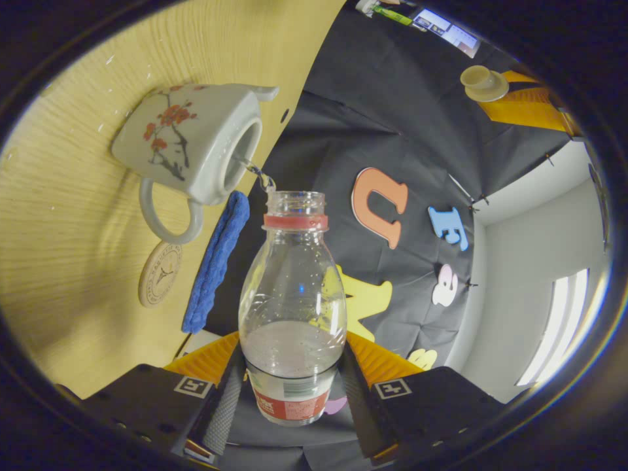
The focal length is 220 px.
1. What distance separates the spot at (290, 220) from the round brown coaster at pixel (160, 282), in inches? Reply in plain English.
It comes to 7.0 in.
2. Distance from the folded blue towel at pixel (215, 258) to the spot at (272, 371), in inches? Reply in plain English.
Around 11.9 in, point to point.
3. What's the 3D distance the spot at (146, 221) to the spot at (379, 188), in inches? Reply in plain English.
Approximately 35.6 in.
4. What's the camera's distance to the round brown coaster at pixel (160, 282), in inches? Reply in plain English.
6.8 in.
